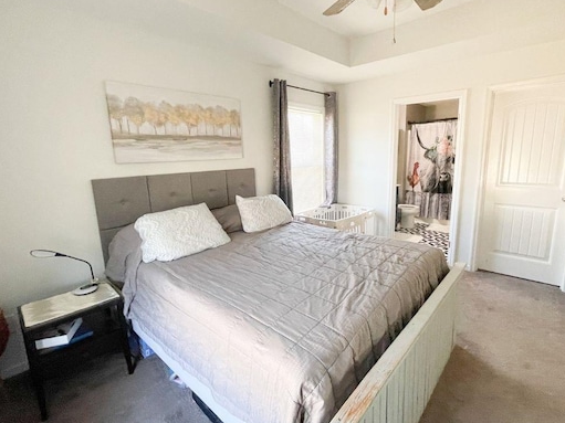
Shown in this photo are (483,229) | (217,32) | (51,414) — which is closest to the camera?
(51,414)

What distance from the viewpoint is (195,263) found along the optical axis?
6.33 feet

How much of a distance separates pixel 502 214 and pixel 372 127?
187 centimetres

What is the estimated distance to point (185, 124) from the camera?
8.29 ft

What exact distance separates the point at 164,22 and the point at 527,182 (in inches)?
147

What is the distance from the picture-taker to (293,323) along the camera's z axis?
1.20m

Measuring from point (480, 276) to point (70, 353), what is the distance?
12.4ft

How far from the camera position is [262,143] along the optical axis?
10.4 feet

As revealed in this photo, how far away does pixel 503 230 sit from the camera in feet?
9.97

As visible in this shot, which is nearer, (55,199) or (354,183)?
(55,199)

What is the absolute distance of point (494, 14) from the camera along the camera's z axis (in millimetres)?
2107

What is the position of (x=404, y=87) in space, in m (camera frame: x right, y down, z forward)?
(1.52, -1.55, 3.32)

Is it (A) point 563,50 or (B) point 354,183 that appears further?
(B) point 354,183

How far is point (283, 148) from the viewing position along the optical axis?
3.24 m

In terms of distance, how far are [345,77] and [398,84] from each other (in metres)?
0.67

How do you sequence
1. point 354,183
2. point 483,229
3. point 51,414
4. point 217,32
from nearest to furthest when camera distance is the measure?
point 51,414, point 217,32, point 483,229, point 354,183

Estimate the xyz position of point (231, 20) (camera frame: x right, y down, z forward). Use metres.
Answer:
(-0.36, -1.38, 1.97)

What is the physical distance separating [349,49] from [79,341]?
3503 millimetres

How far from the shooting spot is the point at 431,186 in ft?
17.1

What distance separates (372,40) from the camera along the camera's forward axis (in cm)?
284

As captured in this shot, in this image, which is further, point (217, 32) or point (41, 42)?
point (217, 32)

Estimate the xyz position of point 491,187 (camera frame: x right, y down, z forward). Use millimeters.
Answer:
(2397, -283, 3039)

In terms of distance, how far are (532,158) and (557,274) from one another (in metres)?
1.23
